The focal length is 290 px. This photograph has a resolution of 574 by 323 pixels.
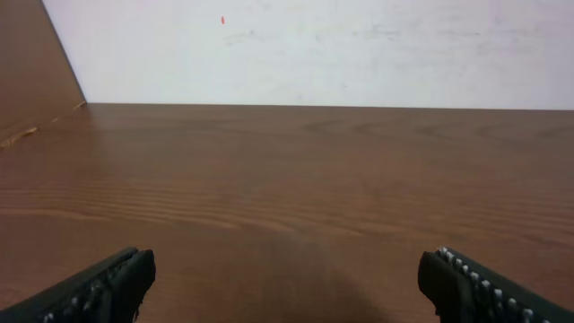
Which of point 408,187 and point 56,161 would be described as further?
point 56,161

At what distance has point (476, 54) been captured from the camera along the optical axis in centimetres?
49.4

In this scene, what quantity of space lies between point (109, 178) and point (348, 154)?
0.339m

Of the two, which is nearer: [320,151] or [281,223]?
[281,223]

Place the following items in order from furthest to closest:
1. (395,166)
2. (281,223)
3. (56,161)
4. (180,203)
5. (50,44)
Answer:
(50,44) → (56,161) → (395,166) → (180,203) → (281,223)

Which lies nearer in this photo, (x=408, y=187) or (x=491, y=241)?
(x=491, y=241)

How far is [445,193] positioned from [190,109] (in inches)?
18.62

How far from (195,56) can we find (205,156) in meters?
0.216

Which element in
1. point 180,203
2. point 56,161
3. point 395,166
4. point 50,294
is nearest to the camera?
point 50,294

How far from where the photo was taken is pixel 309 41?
50.8 cm

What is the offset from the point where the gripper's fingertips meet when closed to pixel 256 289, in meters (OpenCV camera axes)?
(-0.028, 0.080, 0.163)

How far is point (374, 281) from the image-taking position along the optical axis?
264mm

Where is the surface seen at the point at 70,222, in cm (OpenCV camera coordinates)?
(-25.3, 6.9, 33.2)

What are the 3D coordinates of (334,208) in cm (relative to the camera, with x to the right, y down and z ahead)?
(5.3, 5.5, 34.0)

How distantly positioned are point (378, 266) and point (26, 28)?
67.3cm

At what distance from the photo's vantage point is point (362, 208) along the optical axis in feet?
1.112

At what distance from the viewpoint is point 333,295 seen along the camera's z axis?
25.3 cm

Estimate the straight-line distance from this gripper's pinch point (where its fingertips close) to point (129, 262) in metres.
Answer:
0.048

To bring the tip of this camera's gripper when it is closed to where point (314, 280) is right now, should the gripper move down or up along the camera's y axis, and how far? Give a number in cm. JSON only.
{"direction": "down", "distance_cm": 7.4}

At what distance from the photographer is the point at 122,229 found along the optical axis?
0.321 metres

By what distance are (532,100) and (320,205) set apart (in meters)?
0.475

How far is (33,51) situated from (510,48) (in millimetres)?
831

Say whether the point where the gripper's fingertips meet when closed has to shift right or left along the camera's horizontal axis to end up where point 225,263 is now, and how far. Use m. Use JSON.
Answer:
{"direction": "left", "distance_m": 0.061}

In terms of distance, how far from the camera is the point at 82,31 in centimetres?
53.4

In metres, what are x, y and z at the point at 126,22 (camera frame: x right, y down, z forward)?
(-0.293, -0.251, 0.520)

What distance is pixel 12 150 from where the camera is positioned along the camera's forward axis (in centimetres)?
47.5

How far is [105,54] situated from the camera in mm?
553
